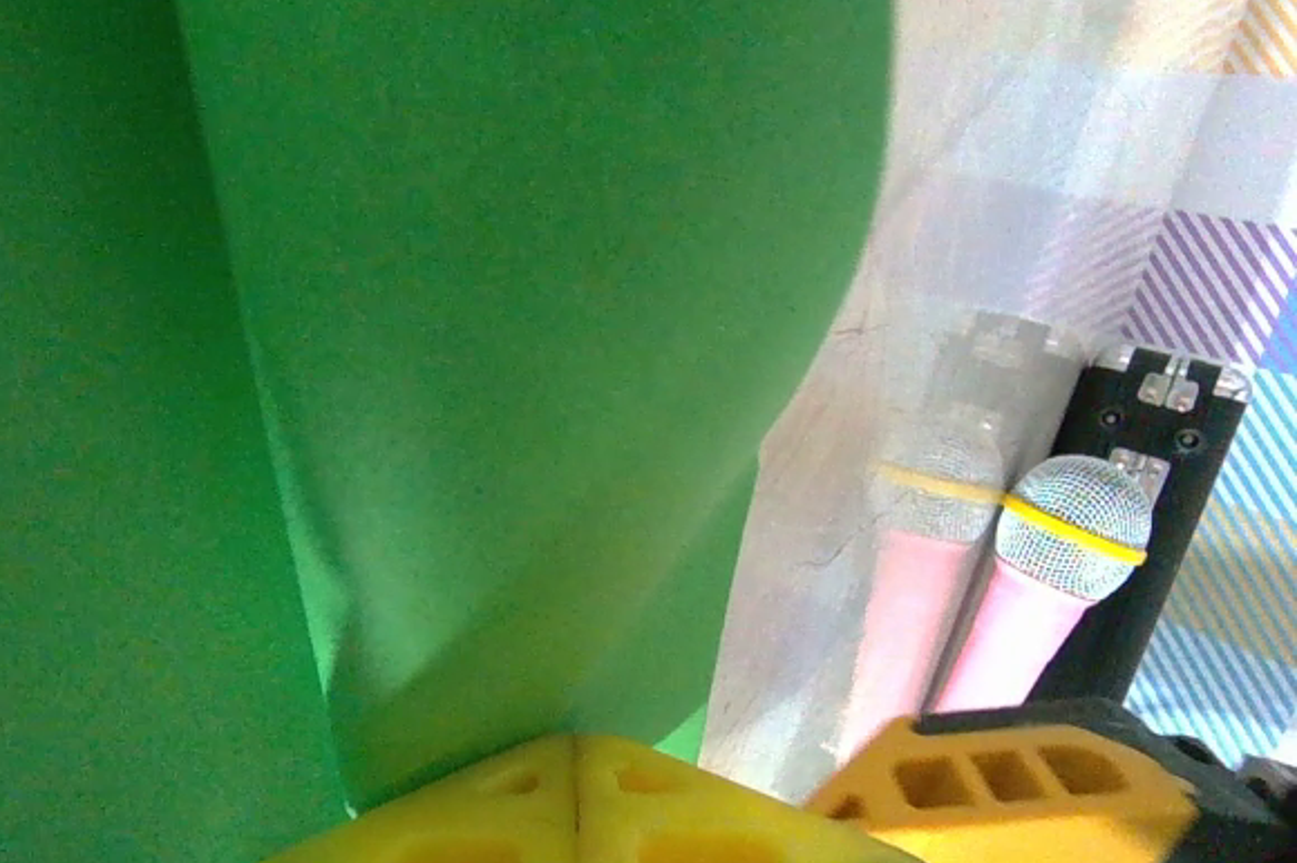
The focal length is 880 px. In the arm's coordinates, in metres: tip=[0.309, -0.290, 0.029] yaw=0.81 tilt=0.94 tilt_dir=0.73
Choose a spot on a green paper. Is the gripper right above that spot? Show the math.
Green paper: pixel (493, 249)
Going straight down, the gripper lands at: (500, 740)
Gap right in the picture ≈ -0.006 m
Gap up in the picture ≈ 0.058 m
Picture right, in the arm's axes = (cos(yaw), sin(yaw)) = (cos(0.81), sin(0.81)) = (0.689, 0.724)
Picture up, in the arm's axes = (-sin(yaw), cos(yaw)) = (-0.724, 0.689)
Move = gap right × picture right + gap up × picture up = -0.006 × (0.689, 0.724) + 0.058 × (-0.724, 0.689) = (-0.046, 0.036) m
New position = tip + move = (0.309, -0.290) + (-0.046, 0.036) = (0.263, -0.254) m
Length of the move = √((-0.046)² + 0.036²) = 0.058 m
Lined up (within 0.02 m)? 0.058 ≥ 0.02, so no
